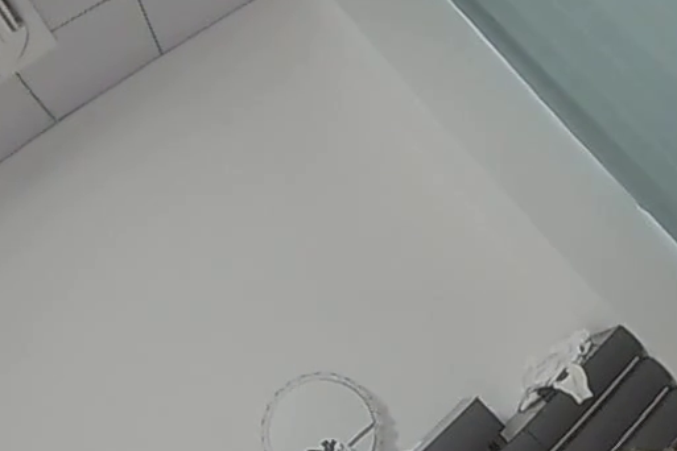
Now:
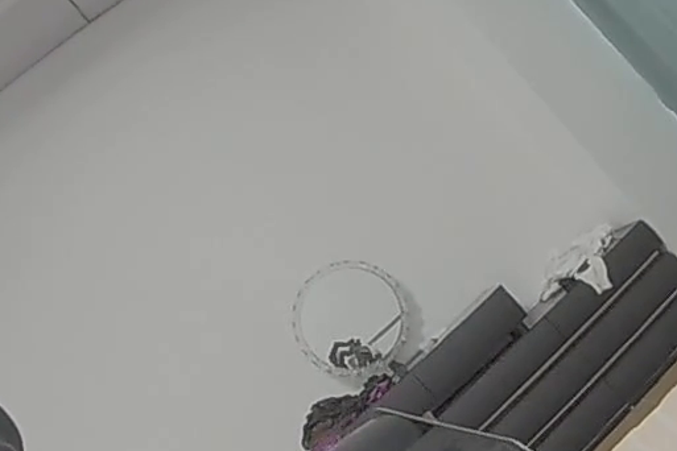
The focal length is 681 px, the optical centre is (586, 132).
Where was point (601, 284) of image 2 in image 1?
[581, 393]
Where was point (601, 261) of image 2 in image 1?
[580, 369]
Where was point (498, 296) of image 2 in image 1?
[474, 408]
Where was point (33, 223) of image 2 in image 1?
out of view
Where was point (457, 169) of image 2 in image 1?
[430, 277]
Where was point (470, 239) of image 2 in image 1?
[444, 350]
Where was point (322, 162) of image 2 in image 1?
[292, 271]
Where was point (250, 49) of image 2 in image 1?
[219, 153]
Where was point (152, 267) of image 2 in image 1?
[116, 376]
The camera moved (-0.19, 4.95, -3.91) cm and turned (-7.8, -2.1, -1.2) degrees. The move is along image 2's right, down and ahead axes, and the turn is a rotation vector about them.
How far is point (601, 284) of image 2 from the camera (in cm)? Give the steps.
In image 1: (581, 393)
Lens distortion: too large to triangulate
Depth by eye ≈ 279.6 cm
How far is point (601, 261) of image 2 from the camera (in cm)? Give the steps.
In image 1: (580, 369)
Lens distortion: too large to triangulate
Depth by eye ≈ 283.2 cm
